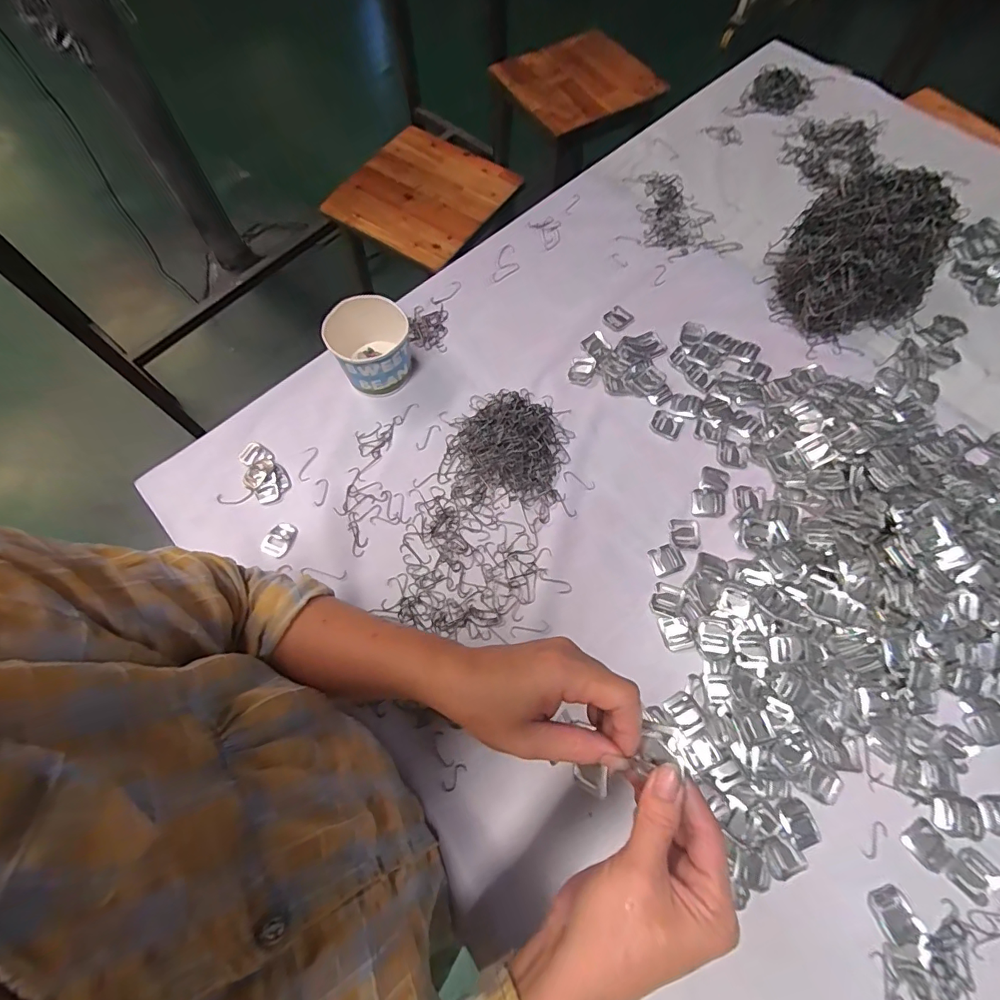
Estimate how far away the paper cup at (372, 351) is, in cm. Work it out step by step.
Opposite edges: (367, 294), (368, 395)
Physical size: about 11.9 cm
Size in pixels = sqrt((368 - 367)^2 + (395 - 294)^2) = 101 px
Focal length: about 470 px
Distance from the camera = focal length * physical size / size in pixels = 470 * 11.9 / 101 = 55.4 cm
